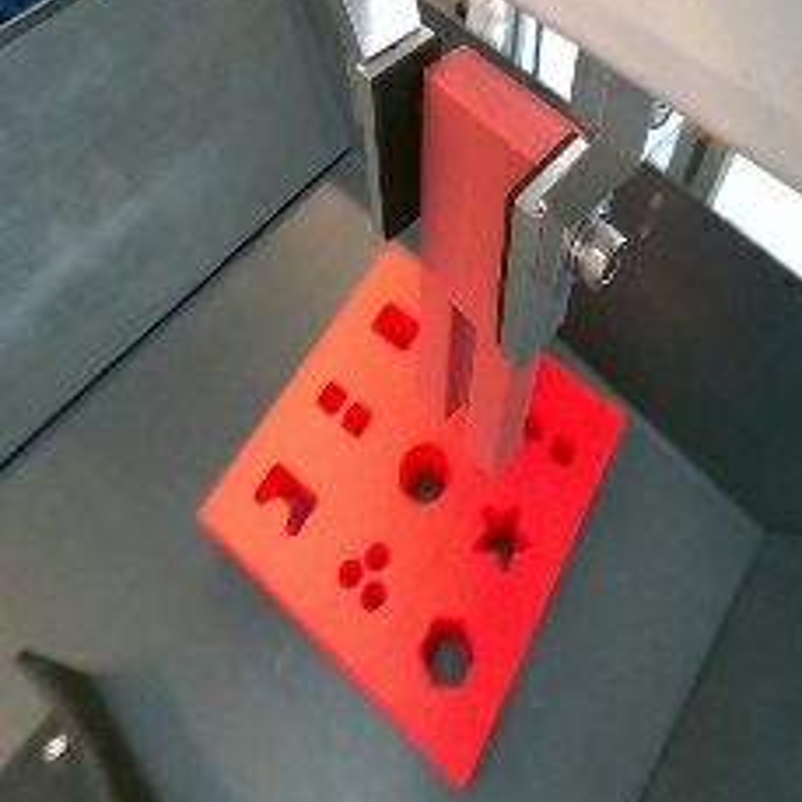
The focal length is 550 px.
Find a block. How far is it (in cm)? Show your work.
Location: (365, 513)
Opposite edges: (273, 404), (544, 602)
Size in pixels = √((544 - 273)² + (602 - 404)²) = 336 px
Real size ≈ 23.0 cm
Depth = focal length × real size / size in pixels = 550 × 23.0 / 336 = 37.6 cm
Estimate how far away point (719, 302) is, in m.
0.390
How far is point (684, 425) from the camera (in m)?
0.450
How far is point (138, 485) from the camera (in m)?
0.455
